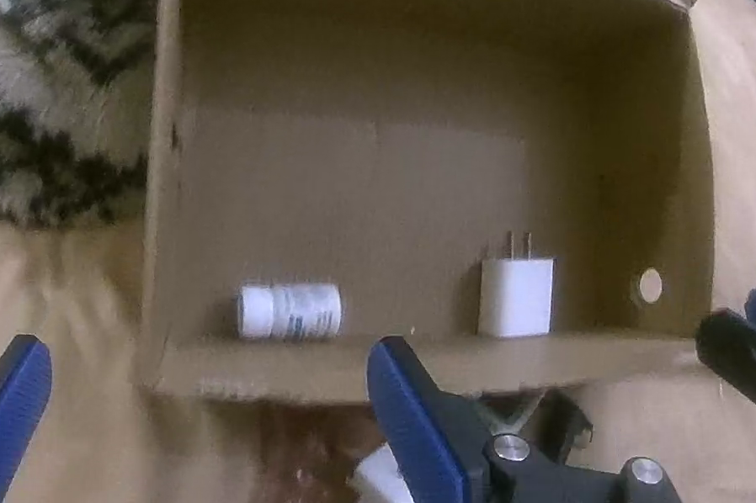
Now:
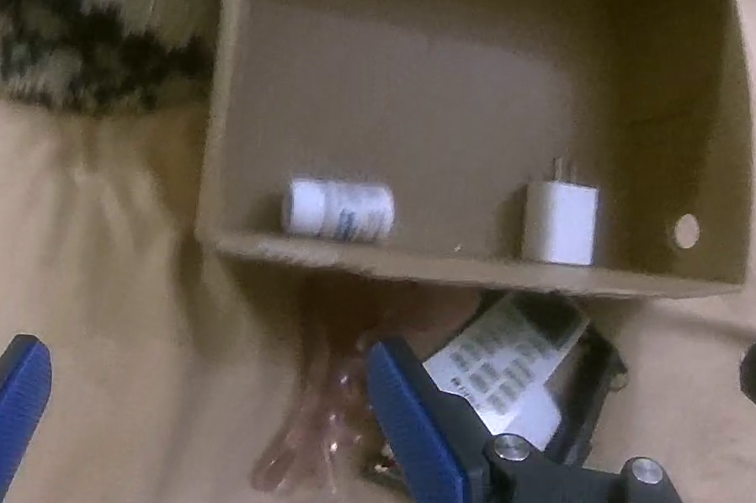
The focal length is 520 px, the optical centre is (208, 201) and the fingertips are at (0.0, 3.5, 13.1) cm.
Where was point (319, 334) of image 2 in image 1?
[276, 424]
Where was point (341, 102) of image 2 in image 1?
[288, 204]
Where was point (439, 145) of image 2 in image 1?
[388, 235]
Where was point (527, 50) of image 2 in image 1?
[479, 123]
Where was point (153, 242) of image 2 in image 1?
[117, 353]
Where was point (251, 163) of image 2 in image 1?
[200, 275]
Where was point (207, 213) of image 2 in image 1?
[149, 335]
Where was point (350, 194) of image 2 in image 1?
[298, 299]
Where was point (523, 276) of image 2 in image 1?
[477, 356]
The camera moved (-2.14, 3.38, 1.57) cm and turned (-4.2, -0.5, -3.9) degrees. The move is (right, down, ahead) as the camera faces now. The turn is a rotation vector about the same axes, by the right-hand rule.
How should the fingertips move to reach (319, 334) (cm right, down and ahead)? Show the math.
Match in image 1: (276, 424)
Lens distortion: noticeable, but triangulation still works here
Corrected for the turn = (276, 424) rotated by (4.2, 0.5, 3.9) degrees = (265, 384)
Parallax in x = 265 - 319 = -54 px
Pixels from centre = 265 - 208 = 57 px
Depth = (focal length * move right - pixels from centre * move ahead) / parallax = (520 * (-2.14) - 57 * 1.57) / (-54) = (-1112.8 - 89.49) / (-54) = -1202.29 / (-54) = 22.3 cm
Right of the camera ~ 4.9 cm
Down from the camera ~ 5.9 cm
From the fingertips = (right, down, depth) - fingertips = (4.9, 5.9, 22.3) - (0.0, 3.5, 13.1) = (4.9, 2.4, 9.2) cm
Between the fingers? no
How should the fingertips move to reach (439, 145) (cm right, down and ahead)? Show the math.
Match in image 1: (388, 235)
Lens distortion: too large to triangulate
Depth ~ 24.7 cm
Right of the camera ~ 11.8 cm
Down from the camera ~ -2.9 cm
From the fingertips = (right, down, depth) - fingertips = (11.8, -2.9, 24.7) - (0.0, 3.5, 13.1) = (11.8, -6.4, 11.6) cm
Between the fingers? no
